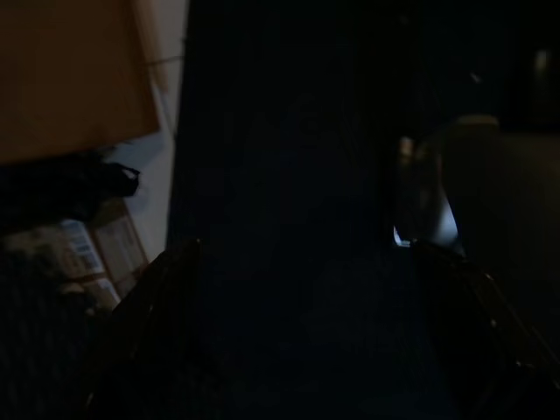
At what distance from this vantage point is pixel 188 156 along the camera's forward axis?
2.162 feet

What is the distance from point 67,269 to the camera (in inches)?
22.92

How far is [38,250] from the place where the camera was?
0.581m

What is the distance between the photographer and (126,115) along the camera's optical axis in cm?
51.2

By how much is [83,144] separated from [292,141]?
320mm

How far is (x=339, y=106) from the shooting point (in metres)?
0.593

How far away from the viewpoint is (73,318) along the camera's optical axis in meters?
0.514

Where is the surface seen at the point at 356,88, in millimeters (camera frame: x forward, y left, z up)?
(585, -120, 197)

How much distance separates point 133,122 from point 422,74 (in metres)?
0.454

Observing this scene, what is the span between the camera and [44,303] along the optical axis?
0.482m

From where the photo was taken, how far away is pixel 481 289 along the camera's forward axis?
2.98 inches

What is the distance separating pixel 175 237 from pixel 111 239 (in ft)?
0.390

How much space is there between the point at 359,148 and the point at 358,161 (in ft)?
0.072

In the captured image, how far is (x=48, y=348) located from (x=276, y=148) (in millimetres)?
449

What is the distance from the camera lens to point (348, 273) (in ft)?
2.134

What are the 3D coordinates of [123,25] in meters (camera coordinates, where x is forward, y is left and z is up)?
(0.504, 0.227, 0.261)

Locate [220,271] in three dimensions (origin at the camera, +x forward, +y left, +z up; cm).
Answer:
(69.1, 12.0, -12.1)

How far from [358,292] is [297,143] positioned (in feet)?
0.960
